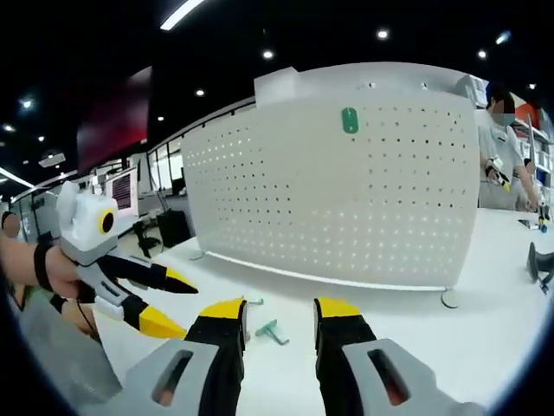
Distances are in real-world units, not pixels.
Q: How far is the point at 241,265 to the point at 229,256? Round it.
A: Roughly 2 inches
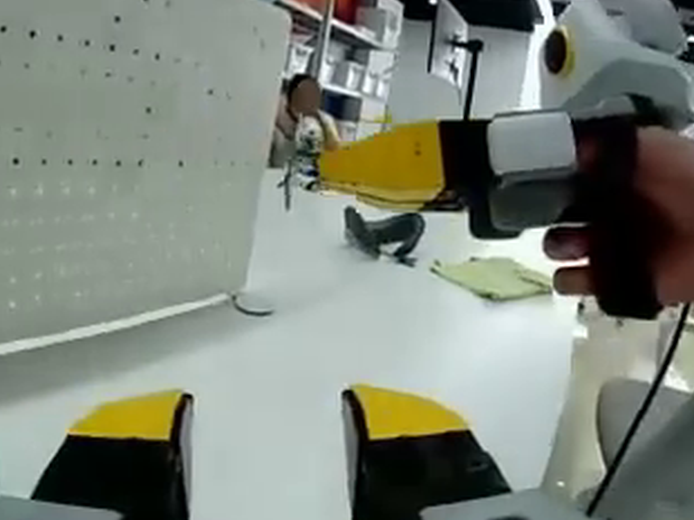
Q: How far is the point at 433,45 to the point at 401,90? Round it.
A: Roughly 135 inches
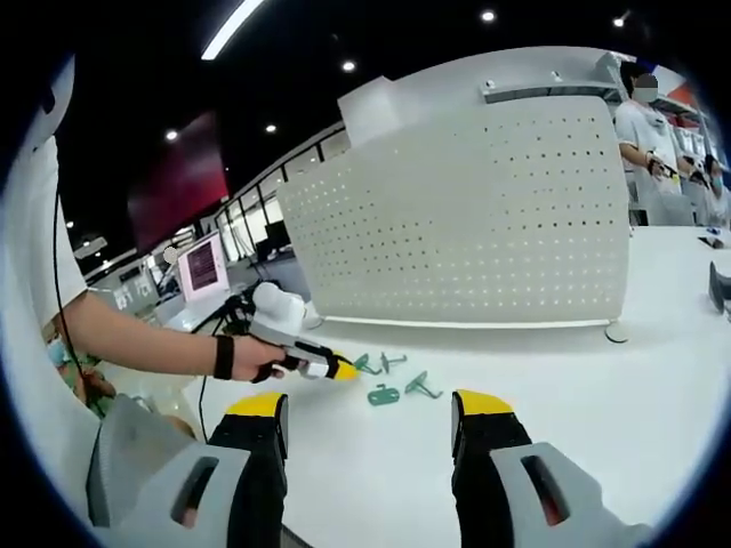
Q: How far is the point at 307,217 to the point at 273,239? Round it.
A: Roughly 103 inches
